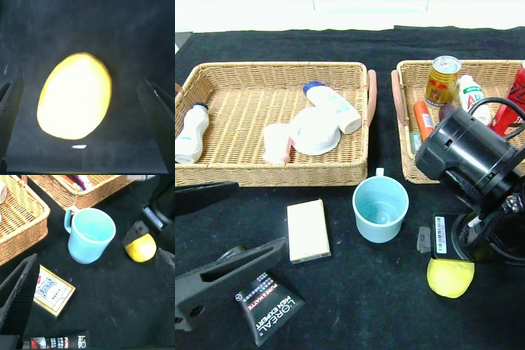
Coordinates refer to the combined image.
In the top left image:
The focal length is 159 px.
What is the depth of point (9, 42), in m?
0.145
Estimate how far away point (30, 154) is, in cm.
23.9
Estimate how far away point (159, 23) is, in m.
0.132
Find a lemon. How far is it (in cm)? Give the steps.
Position in the image: (74, 99)
Endpoints: (43, 85), (107, 107)
Span in the image = sqrt((107 - 43)^2 + (107 - 85)^2) = 68 px
True span: about 5.6 cm
Distance from the camera = focal length * true span / span in the image = 159 * 5.6 / 68 = 13.1 cm
